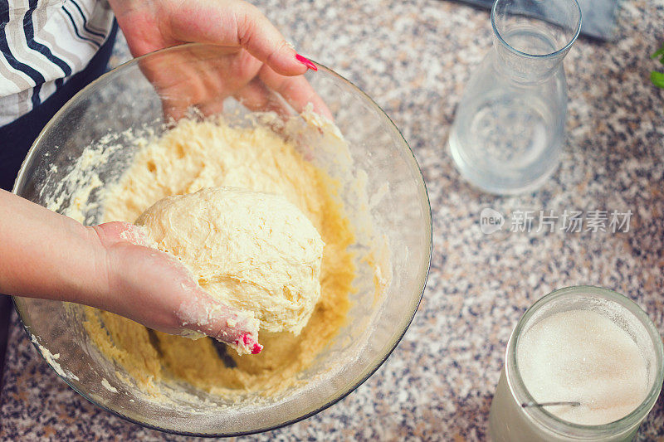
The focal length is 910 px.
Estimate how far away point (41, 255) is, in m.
0.51
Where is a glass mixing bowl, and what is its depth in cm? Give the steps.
Location: (362, 194)
Endpoints: (30, 151), (422, 290)
Apparent size = √((422 - 30)² + (290 - 151)²) = 416 px
Actual size ≈ 28.0 cm
Depth = focal length · actual size / apparent size = 910 · 28.0 / 416 = 61.2 cm
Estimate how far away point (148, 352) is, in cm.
61.3
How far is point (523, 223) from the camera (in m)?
0.69
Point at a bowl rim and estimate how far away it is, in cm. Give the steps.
Location: (344, 391)
Endpoints: (12, 189), (417, 308)
Apparent size = √((417 - 12)² + (308 - 189)²) = 422 px
Actual size ≈ 26.9 cm
Depth = focal length · actual size / apparent size = 910 · 26.9 / 422 = 58.0 cm
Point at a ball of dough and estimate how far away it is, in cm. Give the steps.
Location: (244, 250)
Endpoints: (159, 201), (319, 295)
Apparent size = √((319 - 159)² + (295 - 201)²) = 186 px
Actual size ≈ 11.7 cm
Depth = focal length · actual size / apparent size = 910 · 11.7 / 186 = 57.2 cm
